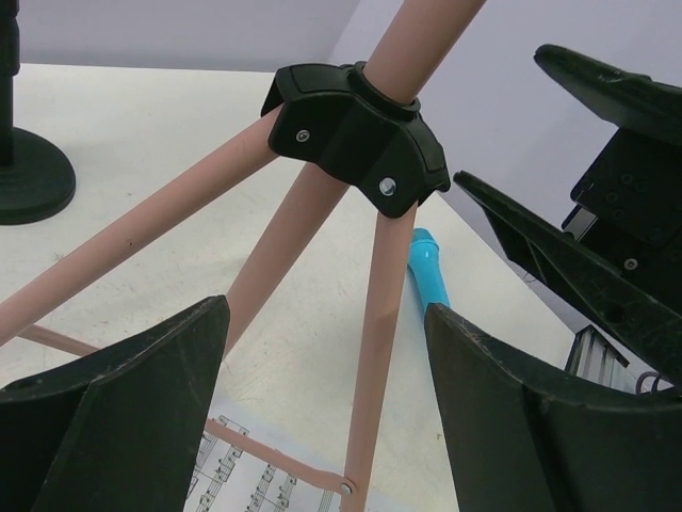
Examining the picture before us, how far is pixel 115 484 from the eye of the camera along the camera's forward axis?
79mm

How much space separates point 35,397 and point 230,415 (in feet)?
0.96

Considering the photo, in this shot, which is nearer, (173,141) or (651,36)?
(173,141)

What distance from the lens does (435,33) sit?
0.12 meters

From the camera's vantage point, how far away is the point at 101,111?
0.47 meters

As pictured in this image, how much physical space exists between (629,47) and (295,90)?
70.3 centimetres

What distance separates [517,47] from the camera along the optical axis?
2.248 ft

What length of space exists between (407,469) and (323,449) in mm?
89

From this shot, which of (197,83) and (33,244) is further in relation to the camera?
(197,83)

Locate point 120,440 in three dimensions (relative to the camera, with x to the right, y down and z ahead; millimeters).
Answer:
(-42, 35, 80)

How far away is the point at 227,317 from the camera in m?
0.15

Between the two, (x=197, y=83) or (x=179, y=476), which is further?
(x=197, y=83)

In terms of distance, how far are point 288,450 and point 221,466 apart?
0.06 m

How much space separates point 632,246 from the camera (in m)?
0.19

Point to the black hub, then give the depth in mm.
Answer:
(357,128), 128 mm

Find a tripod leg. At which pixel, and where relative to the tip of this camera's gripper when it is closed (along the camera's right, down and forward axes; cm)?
(379,341), offset (2.1, 1.4, 1.4)

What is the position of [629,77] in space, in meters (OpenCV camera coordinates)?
(0.100, -0.063, 0.143)

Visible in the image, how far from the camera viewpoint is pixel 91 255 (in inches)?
5.61

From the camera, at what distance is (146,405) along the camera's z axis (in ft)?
0.30
